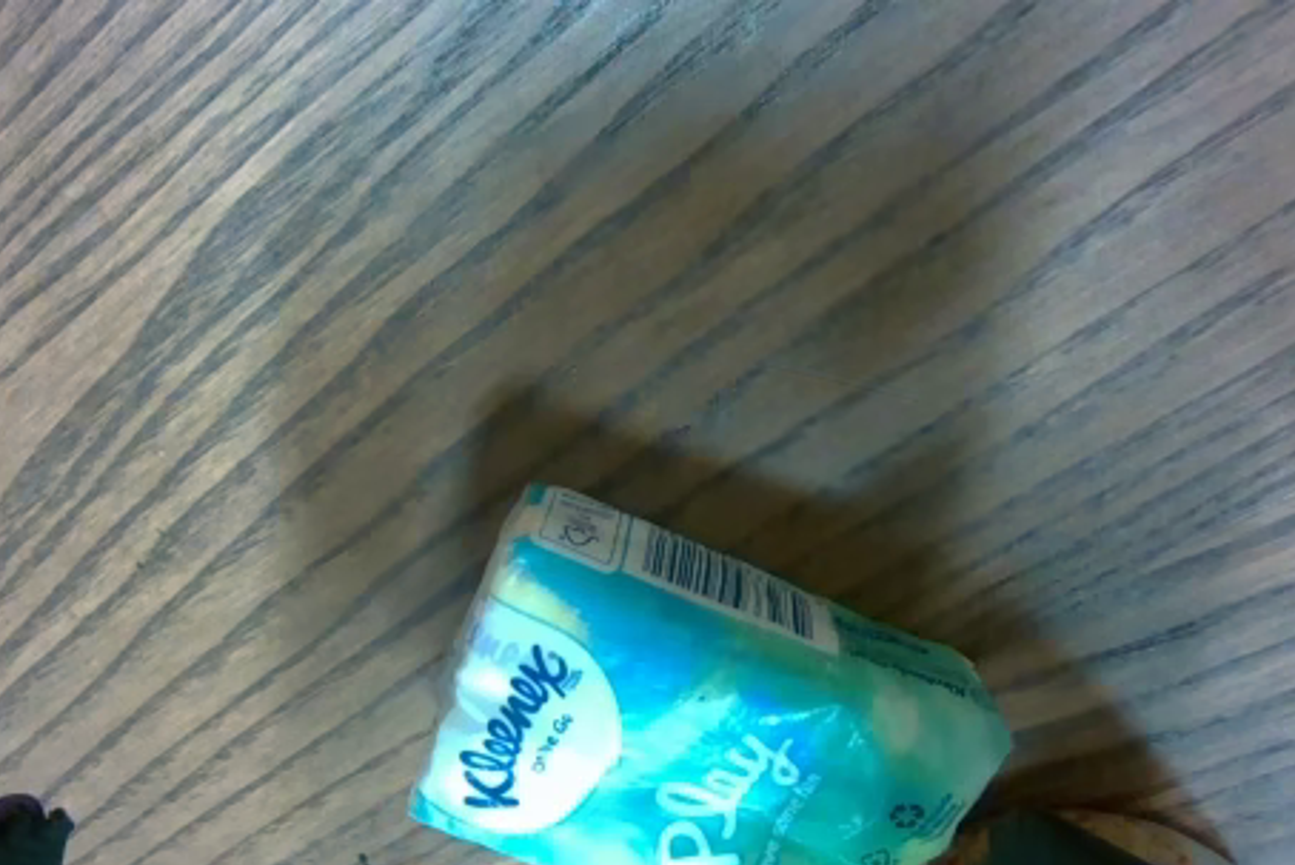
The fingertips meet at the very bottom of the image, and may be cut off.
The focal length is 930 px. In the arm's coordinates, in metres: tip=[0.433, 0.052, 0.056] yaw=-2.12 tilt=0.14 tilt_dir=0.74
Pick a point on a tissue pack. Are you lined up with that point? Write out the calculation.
Tissue pack: at (697, 746)
Spot straight below the gripper: (578, 671)
Gap right in the picture ≈ 0.017 m
Gap up in the picture ≈ -0.010 m
Picture right, in the arm's axes = (cos(yaw), sin(yaw)) = (cos(-2.12), sin(-2.12)) = (-0.522, -0.853)
Picture up, in the arm's axes = (-sin(yaw), cos(yaw)) = (0.853, -0.522)
Move = gap right × picture right + gap up × picture up = 0.017 × (-0.522, -0.853) + (-0.010) × (0.853, -0.522) = (-0.017, -0.009) m
Goal = tip + move = (0.433, 0.052) + (-0.017, -0.009) = (0.416, 0.043) m
Length of the move = √((-0.017)² + (-0.009)²) = 0.019 m
Lined up (within 0.02 m)? 0.019 < 0.02, so yes
